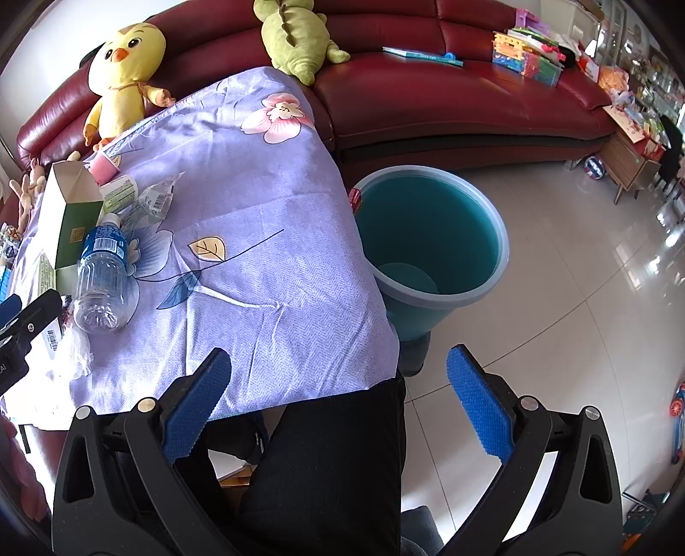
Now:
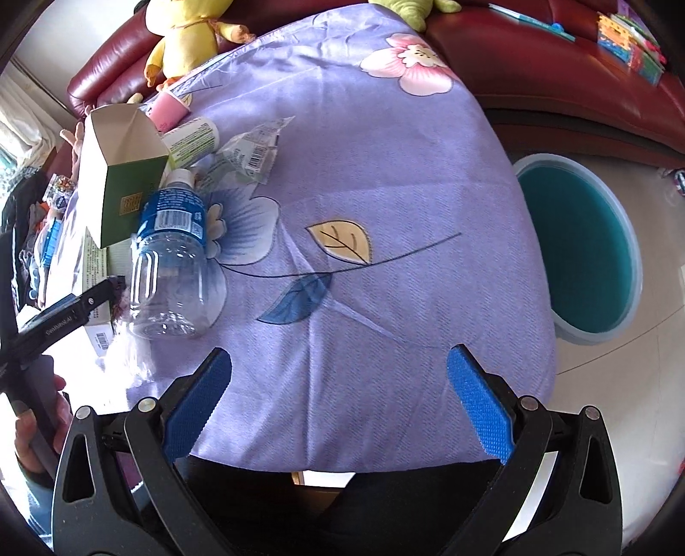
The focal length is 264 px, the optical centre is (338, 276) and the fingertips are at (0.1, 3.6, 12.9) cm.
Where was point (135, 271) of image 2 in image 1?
[80, 279]
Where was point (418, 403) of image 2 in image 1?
[255, 344]
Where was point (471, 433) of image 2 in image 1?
[303, 366]
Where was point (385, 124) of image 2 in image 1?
[246, 169]
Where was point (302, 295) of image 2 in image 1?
[183, 286]
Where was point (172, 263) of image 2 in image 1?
[103, 272]
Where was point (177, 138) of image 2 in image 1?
[108, 190]
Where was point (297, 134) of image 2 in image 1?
[189, 185]
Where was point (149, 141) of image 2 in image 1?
[90, 189]
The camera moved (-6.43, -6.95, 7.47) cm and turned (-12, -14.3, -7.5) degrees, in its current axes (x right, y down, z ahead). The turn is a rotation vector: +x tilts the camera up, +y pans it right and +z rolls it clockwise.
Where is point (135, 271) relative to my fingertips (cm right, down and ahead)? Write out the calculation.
In image 1: (80, 279)
Lens distortion: too large to triangulate
Depth ≈ 15.5 cm
Right of the camera ≈ -15.2 cm
Down from the camera ≈ -0.4 cm
Offset = (right, down, depth) − fingertips = (-15.2, -0.4, 15.5) − (0.1, 3.6, 12.9) = (-15.3, -4.0, 2.6) cm
If I closed now, would that point be between the fingertips? no
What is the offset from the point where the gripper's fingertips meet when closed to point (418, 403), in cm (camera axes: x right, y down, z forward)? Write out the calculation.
In image 1: (255, 344)
Lens distortion: too large to triangulate
Depth ≈ 13.9 cm
Right of the camera ≈ 4.7 cm
Down from the camera ≈ 7.5 cm
Offset = (right, down, depth) − fingertips = (4.7, 7.5, 13.9) − (0.1, 3.6, 12.9) = (4.6, 3.9, 1.0) cm
If I closed now, would that point be between the fingertips? no
